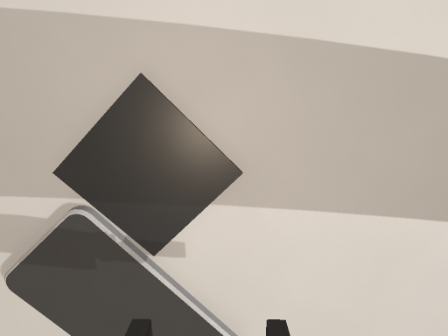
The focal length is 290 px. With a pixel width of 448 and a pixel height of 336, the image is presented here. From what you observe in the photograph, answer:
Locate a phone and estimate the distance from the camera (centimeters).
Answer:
[104,282], 16.5 centimeters

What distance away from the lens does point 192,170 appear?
0.15 meters

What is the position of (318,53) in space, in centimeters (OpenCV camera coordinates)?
(4.5, -5.5, 13.9)

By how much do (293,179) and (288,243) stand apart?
0.04m

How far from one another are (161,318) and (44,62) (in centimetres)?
15.1

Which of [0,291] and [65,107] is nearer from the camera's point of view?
[65,107]

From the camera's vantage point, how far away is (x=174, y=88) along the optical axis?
0.14 m

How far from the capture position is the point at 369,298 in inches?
6.99

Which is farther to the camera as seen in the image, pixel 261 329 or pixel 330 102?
pixel 261 329

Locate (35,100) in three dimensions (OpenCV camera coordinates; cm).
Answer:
(-9.4, -3.4, 14.5)

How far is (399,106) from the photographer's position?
14.6cm

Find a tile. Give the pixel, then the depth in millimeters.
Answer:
(147,167), 152 millimeters

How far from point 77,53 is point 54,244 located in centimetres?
10.0

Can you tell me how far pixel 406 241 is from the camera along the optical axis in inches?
6.56

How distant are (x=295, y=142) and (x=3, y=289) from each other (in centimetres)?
19.2

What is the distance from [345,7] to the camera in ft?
0.44

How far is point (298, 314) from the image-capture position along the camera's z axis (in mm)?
181

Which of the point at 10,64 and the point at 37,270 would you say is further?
the point at 37,270

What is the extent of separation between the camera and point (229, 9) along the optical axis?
133 millimetres
